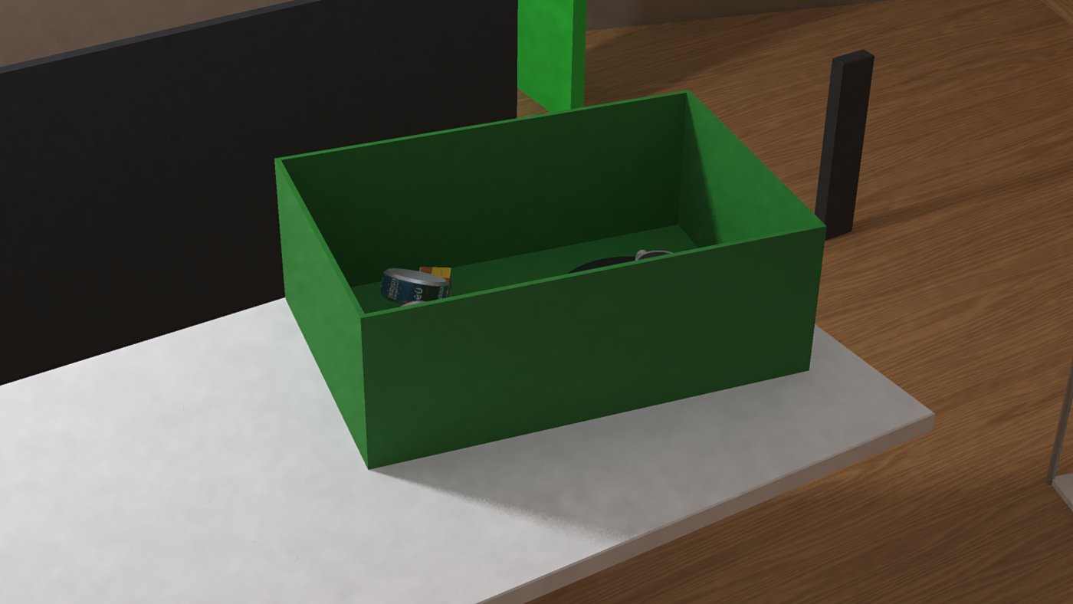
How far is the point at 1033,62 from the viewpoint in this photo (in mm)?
5243

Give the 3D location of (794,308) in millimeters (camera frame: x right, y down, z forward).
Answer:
(328, 8, 2241)

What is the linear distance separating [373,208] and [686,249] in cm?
46.6

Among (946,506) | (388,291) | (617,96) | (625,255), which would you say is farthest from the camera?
(617,96)

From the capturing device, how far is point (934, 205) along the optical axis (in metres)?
4.529

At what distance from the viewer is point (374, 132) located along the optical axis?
2.839 metres

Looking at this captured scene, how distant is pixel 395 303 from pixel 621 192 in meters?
0.373

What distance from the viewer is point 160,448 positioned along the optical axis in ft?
7.067

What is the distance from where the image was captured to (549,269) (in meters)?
2.503

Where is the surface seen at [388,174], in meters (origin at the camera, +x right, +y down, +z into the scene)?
(-0.200, -0.172, 2.383)

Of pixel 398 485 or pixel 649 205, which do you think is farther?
pixel 649 205

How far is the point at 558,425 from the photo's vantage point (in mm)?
2199

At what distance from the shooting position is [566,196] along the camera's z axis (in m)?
2.510

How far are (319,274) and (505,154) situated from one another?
1.247ft

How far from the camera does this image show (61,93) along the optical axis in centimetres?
250.9

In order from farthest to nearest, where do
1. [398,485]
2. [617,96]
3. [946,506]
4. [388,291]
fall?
[617,96]
[946,506]
[388,291]
[398,485]

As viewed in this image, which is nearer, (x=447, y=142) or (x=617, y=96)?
(x=447, y=142)

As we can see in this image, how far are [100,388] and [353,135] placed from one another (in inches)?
28.64

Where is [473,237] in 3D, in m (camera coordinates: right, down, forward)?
(-0.089, -0.090, 2.489)

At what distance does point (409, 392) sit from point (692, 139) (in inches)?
25.69

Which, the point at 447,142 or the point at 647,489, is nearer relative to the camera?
the point at 647,489

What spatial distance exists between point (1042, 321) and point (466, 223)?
6.757ft

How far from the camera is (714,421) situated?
221.5cm
